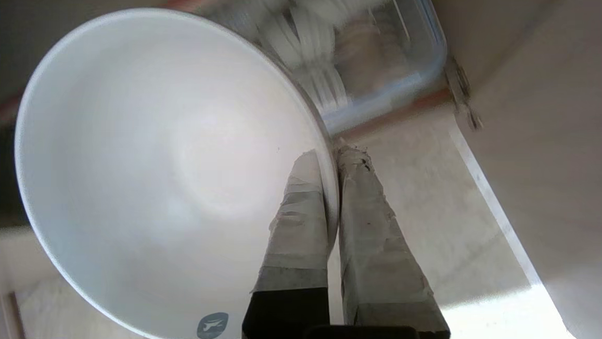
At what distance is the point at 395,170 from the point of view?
2.257ft

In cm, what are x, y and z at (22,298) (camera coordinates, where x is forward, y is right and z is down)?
(98.1, -83.0, 38.5)

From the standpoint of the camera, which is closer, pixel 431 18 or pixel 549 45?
pixel 549 45

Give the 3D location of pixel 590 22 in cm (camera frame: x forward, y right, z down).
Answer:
(19.3, 16.8, -8.5)

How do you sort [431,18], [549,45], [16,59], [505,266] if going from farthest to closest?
1. [505,266]
2. [431,18]
3. [16,59]
4. [549,45]

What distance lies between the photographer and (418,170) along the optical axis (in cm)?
67.5

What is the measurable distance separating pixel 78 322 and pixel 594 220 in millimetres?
1146

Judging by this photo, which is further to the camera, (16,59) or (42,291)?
(42,291)

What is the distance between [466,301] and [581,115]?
0.506 m

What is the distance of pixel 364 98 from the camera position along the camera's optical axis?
409mm

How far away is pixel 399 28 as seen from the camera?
0.427 m

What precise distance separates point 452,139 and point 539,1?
0.453 metres

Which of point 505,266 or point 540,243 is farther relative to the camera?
point 505,266

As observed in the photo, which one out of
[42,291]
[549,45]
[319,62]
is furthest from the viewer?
[42,291]

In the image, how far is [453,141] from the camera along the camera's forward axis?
0.658 metres

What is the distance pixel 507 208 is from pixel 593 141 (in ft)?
1.133

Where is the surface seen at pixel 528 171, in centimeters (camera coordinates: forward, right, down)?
(39.0, 26.7, 0.2)

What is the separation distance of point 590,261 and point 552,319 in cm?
34.1

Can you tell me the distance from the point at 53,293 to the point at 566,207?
3.939 feet

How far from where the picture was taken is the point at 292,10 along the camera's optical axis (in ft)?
1.454

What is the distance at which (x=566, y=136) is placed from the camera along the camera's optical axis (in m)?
0.276

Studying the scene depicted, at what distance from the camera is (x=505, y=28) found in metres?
0.292

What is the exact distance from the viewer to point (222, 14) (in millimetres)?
478
